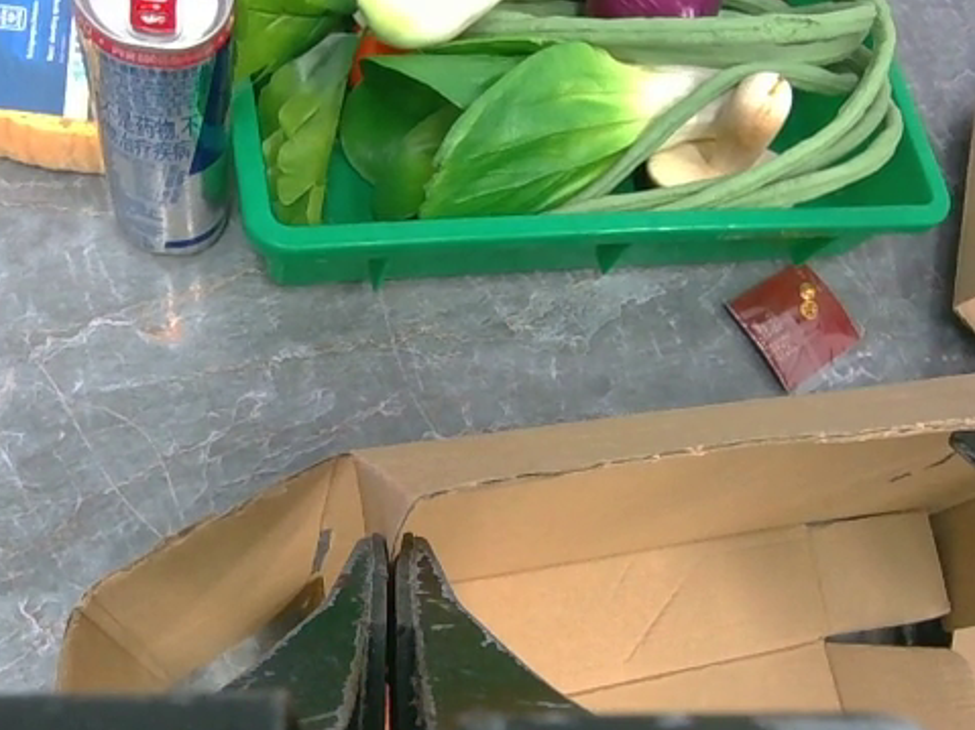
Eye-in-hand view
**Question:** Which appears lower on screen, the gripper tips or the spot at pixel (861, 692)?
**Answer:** The spot at pixel (861, 692)

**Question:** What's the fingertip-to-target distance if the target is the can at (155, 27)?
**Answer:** 20.8 cm

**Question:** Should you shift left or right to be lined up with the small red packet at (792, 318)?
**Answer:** Right

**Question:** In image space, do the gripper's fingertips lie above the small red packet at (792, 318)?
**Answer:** No

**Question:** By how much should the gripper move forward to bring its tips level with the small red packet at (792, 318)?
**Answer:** 26.6 cm

